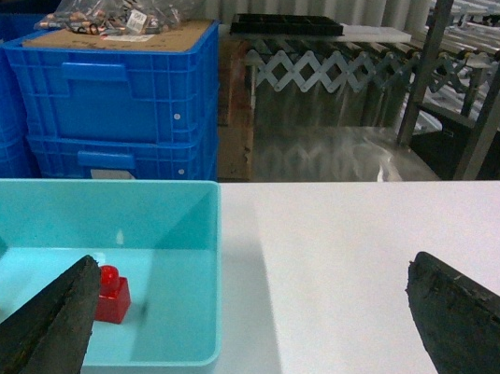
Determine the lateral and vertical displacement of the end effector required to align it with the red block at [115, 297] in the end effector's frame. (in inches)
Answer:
Left by 4.4 inches and down by 8.2 inches.
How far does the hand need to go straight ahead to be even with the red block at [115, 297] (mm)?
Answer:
About 183 millimeters.
